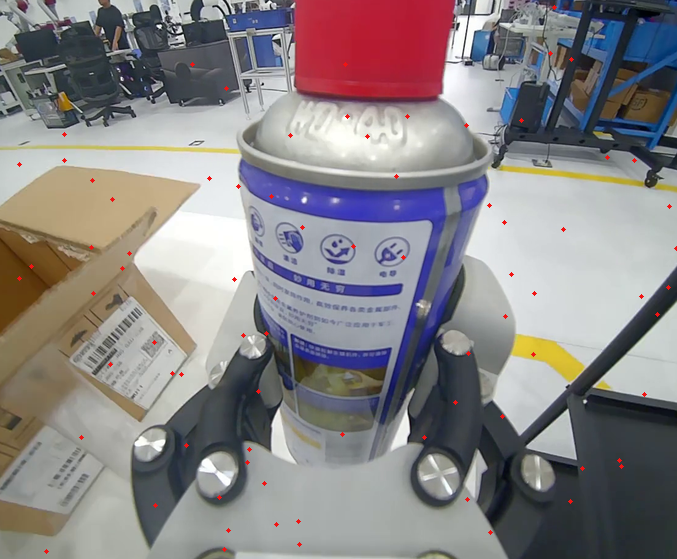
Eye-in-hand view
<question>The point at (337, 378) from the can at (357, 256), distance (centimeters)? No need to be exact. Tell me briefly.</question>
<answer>Roughly 4 cm.</answer>
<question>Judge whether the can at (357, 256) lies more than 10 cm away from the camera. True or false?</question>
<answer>false</answer>
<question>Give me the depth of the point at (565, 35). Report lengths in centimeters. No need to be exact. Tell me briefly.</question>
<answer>178 cm.</answer>
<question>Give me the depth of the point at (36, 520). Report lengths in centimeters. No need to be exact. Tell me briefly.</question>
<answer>Its depth is about 23 cm.</answer>
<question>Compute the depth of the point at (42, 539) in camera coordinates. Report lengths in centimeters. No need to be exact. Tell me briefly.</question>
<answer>Estimated at 25 cm.</answer>
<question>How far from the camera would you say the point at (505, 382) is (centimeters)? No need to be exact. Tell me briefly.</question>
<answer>Roughly 88 cm.</answer>
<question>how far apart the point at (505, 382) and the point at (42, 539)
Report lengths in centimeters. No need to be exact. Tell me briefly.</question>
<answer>It comes to 101 cm.</answer>
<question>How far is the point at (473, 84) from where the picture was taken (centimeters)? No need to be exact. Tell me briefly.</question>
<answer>331 cm.</answer>
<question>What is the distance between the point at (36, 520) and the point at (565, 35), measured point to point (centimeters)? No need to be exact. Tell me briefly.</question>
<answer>Just about 304 cm.</answer>
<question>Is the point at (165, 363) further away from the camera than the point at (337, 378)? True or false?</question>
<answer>true</answer>
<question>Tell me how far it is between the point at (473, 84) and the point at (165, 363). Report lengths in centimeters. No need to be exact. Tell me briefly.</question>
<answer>It comes to 422 cm.</answer>
